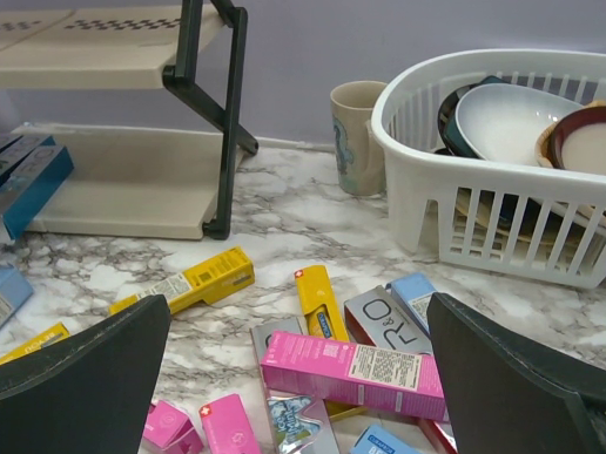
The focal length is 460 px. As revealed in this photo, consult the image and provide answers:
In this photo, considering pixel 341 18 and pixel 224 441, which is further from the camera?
pixel 341 18

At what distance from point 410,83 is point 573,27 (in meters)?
0.236

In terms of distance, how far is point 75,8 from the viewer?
0.778m

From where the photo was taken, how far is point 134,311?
0.125 metres

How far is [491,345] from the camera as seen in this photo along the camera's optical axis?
3.73 inches

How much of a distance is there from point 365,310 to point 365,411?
0.310ft

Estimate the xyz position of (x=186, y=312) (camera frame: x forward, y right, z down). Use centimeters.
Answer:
(52.5, -13.3, 9.8)

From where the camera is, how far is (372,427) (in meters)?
0.363

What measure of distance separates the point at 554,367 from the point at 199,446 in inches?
14.90

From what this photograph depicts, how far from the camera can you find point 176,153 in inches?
29.82

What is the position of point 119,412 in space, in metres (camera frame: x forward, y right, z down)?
(0.111, -0.045, 0.045)

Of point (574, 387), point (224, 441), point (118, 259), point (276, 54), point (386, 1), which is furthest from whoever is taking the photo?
point (276, 54)

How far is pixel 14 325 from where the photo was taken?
20.86 inches

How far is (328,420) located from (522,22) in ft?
1.898

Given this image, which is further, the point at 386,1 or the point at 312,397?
the point at 386,1

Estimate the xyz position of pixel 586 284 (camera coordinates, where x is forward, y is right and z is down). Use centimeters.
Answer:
(48.7, 30.8, 6.2)

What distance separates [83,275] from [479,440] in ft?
1.907

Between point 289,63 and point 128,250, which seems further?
point 289,63

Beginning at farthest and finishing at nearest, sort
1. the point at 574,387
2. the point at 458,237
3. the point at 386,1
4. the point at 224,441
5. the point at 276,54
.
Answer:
the point at 276,54 > the point at 386,1 > the point at 458,237 > the point at 224,441 > the point at 574,387

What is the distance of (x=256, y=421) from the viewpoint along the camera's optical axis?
1.361 ft

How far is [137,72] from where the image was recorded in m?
0.476

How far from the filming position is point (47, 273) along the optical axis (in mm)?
595

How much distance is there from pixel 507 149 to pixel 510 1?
0.716ft
